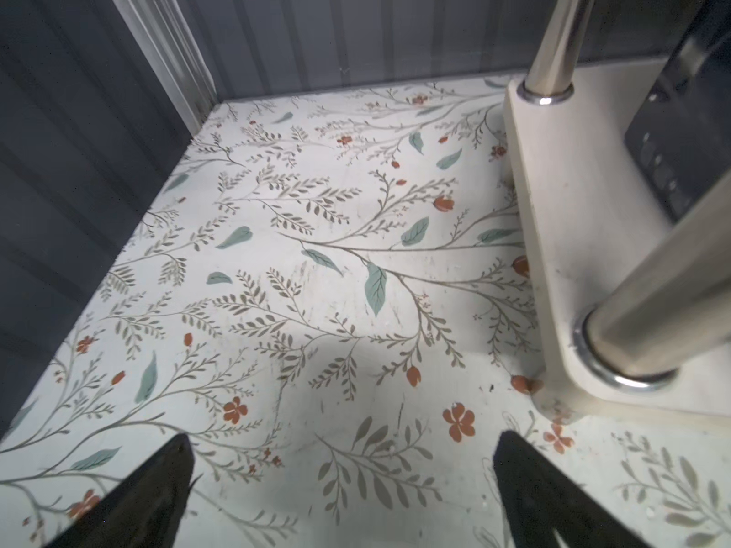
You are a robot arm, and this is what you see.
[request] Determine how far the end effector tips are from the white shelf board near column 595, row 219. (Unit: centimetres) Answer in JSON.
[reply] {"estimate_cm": 13.9}
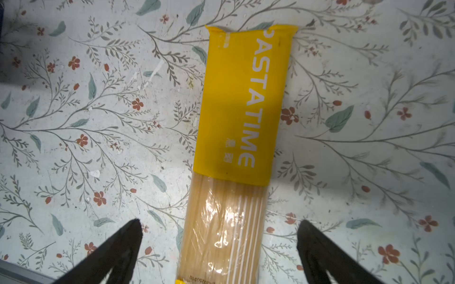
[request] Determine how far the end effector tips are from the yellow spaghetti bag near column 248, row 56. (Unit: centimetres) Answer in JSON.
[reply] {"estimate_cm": 14.4}
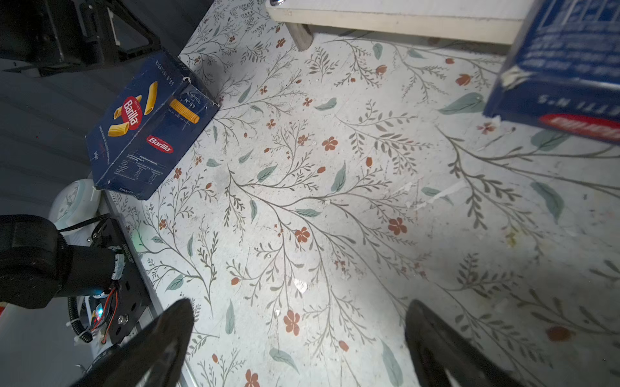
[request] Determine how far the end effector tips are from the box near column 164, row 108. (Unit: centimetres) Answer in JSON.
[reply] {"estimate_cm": 31.6}
